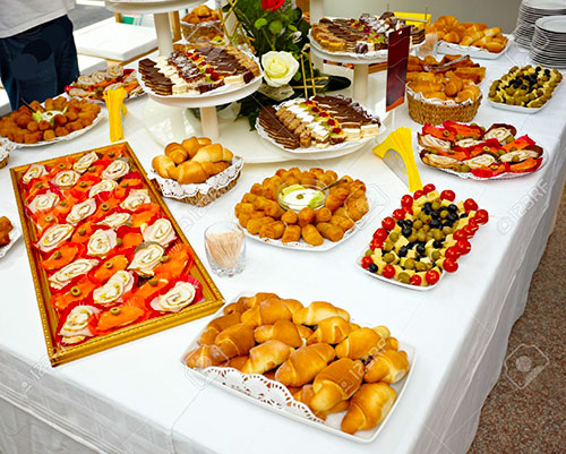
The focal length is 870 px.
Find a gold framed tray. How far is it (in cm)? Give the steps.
Location: (126, 255)
Endpoints: (53, 160), (151, 332)
Size in the image = sqrt((151 - 53)^2 + (332 - 160)^2) = 198 px
True size: about 38.7 cm
Depth = focal length * true size / size in the image = 870 * 38.7 / 198 = 170.0 cm
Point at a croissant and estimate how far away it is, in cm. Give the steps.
Location: (305, 365)
Endpoints: (277, 380), (332, 348)
Size in the image = sqrt((332 - 277)^2 + (380 - 348)^2) = 64 px
True size: about 10.1 cm
Depth = focal length * true size / size in the image = 870 * 10.1 / 64 = 137.3 cm
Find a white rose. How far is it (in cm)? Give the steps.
Location: (279, 68)
Endpoints: (266, 82), (291, 54)
Size in the image = sqrt((291 - 266)^2 + (82 - 54)^2) = 38 px
True size: about 8.8 cm
Depth = focal length * true size / size in the image = 870 * 8.8 / 38 = 201.5 cm
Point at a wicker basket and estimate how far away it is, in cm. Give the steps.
Location: (205, 193)
Endpoints: (162, 195), (239, 177)
Size in the image = sqrt((239 - 162)^2 + (195 - 177)^2) = 79 px
True size: about 17.3 cm
Depth = focal length * true size / size in the image = 870 * 17.3 / 79 = 190.5 cm
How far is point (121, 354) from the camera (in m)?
1.526
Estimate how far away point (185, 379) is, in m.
1.466
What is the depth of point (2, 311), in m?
1.646
